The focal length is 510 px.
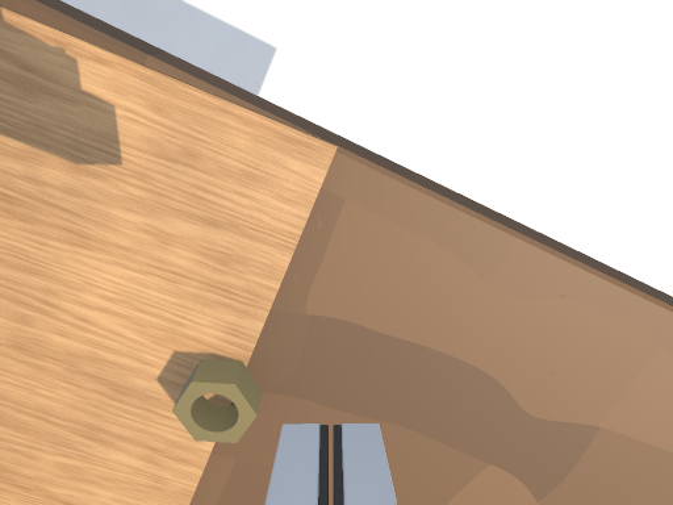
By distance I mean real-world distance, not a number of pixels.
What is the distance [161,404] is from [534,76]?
2.517 feet

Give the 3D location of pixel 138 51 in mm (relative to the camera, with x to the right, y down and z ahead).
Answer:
(-72, -73, 187)

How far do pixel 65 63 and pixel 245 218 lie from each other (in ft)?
0.277

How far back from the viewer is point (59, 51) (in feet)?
0.602

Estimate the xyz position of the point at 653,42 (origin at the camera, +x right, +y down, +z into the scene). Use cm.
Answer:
(48.3, -31.9, 78.3)

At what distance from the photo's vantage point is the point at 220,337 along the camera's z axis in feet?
0.750

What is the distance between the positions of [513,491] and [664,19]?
79.9cm

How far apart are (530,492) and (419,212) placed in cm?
16.5

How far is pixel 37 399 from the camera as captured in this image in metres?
0.243

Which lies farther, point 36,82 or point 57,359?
point 57,359

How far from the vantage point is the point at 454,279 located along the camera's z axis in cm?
21.9

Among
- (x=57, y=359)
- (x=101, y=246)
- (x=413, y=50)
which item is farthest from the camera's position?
(x=413, y=50)

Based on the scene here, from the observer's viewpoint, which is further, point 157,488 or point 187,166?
point 157,488

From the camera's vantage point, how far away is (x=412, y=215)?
208 millimetres

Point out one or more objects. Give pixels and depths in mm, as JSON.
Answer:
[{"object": "nut", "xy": [210, 414], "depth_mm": 236}]

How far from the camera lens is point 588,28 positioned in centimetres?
77.7

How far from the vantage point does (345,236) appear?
212 millimetres

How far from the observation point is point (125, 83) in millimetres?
187
